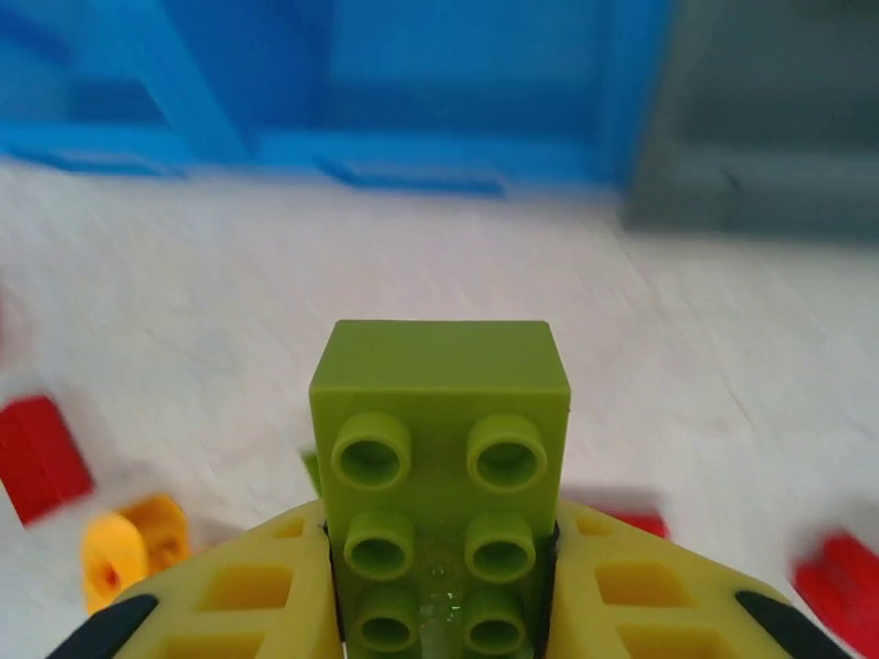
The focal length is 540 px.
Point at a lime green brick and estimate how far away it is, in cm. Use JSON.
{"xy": [441, 418], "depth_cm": 6.8}
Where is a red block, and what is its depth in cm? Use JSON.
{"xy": [44, 472], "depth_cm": 28.3}
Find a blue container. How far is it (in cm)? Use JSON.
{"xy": [489, 96], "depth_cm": 24.0}
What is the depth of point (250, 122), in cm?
20.5
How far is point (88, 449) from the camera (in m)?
0.302
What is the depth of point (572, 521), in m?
0.081
